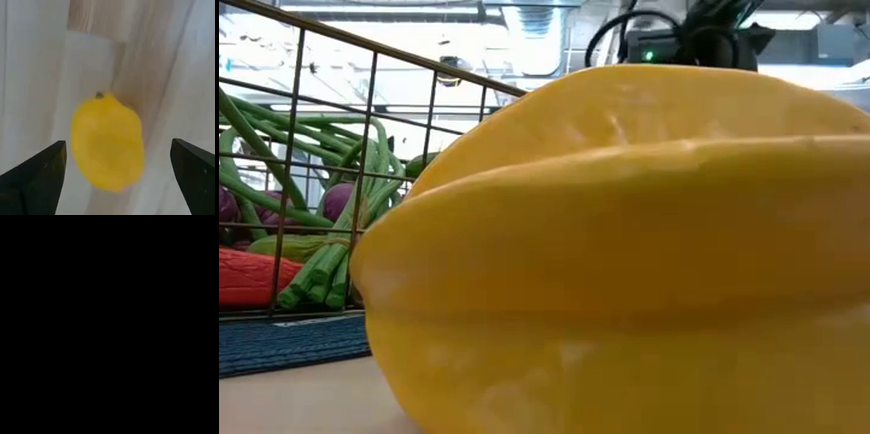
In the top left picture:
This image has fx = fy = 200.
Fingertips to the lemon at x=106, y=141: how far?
1.7 cm
